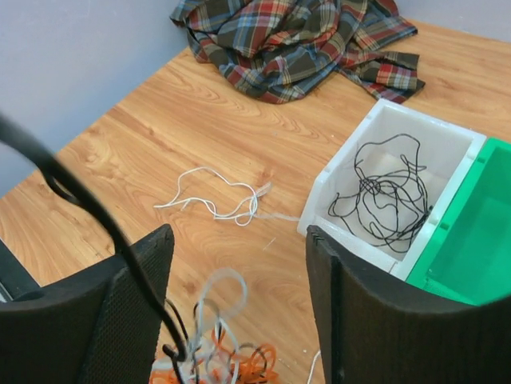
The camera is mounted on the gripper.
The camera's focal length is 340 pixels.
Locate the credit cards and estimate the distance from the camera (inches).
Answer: I don't see any credit cards in this image.
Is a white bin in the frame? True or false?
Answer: true
